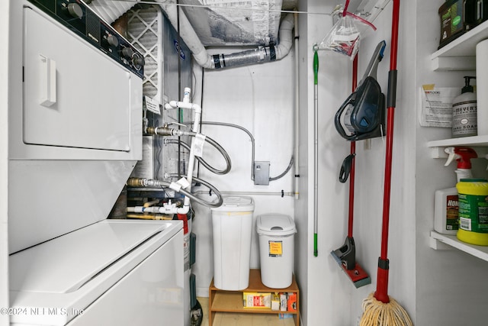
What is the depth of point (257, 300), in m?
1.671
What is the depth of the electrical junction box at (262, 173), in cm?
202.7
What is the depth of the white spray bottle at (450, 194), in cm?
81.2
